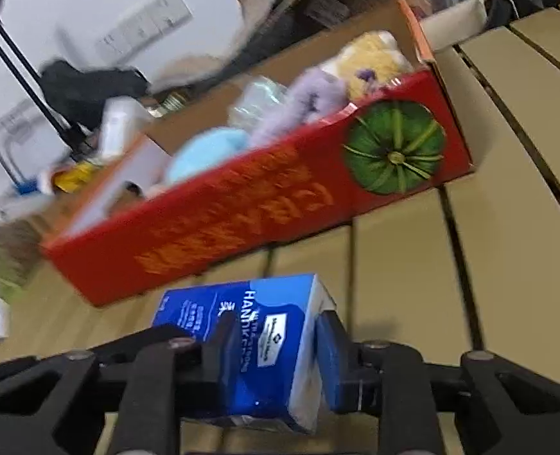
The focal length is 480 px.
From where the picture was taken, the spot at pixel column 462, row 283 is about 8.2 in away.
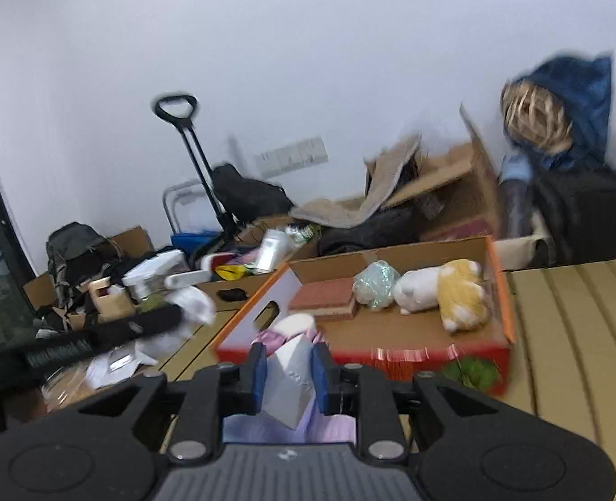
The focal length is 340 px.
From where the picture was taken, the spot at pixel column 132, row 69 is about 44.8 in away.
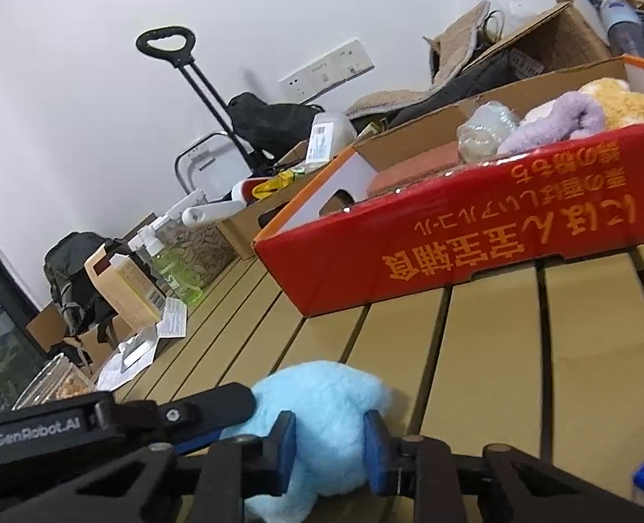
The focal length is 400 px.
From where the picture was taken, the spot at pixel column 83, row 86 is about 47.9 in away.
